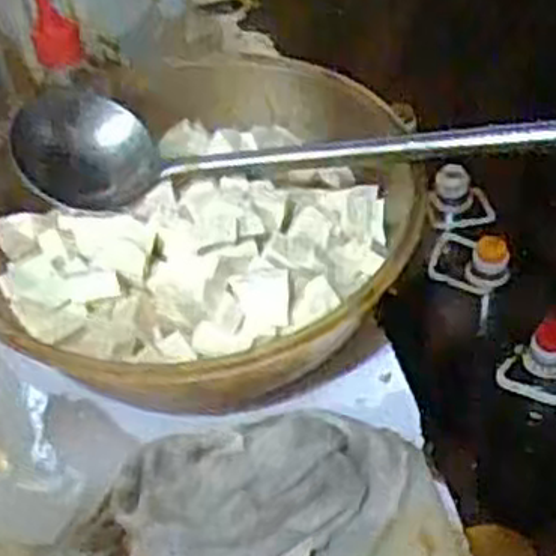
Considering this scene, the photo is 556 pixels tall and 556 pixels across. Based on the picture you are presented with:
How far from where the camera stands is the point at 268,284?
62.6 cm

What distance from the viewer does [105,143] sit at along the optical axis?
0.712 meters

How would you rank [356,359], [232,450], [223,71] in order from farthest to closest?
[223,71]
[356,359]
[232,450]

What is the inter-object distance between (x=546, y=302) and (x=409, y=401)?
89.7 cm

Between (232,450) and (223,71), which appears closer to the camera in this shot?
(232,450)

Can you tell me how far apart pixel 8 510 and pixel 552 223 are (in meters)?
1.136

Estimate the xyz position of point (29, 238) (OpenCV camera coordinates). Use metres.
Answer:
(-0.161, -0.024, 0.711)

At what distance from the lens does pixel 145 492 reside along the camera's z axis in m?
0.557

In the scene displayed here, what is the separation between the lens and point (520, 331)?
1448mm

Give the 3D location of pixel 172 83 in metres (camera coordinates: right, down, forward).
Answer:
(-0.077, -0.145, 0.817)

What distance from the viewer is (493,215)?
1.473m

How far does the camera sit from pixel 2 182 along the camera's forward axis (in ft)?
2.335

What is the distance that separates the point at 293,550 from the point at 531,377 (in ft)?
2.551

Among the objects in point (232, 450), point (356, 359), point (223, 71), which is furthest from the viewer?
point (223, 71)

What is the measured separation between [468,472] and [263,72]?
970mm

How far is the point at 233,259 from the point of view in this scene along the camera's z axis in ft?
2.152

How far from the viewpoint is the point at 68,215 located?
0.704 meters

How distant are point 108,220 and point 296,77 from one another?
17.9cm

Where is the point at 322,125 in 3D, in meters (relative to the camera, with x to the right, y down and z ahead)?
(0.035, -0.114, 0.793)

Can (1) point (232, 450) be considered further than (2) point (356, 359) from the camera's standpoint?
No

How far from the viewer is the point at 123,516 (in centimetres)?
54.0

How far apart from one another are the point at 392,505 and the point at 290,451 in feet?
0.236
